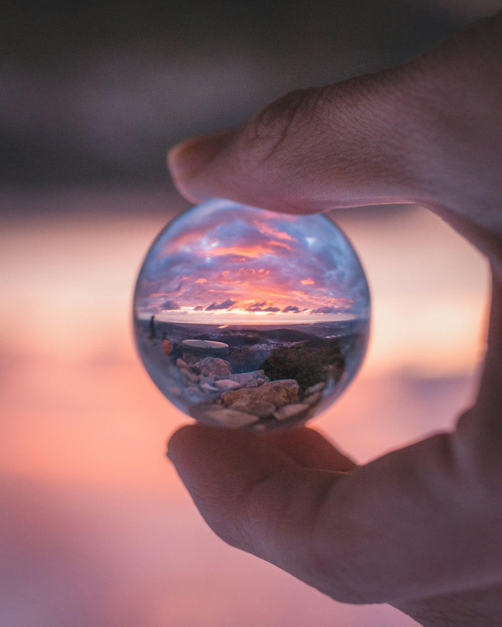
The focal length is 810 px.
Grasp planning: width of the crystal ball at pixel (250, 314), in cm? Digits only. 5.0
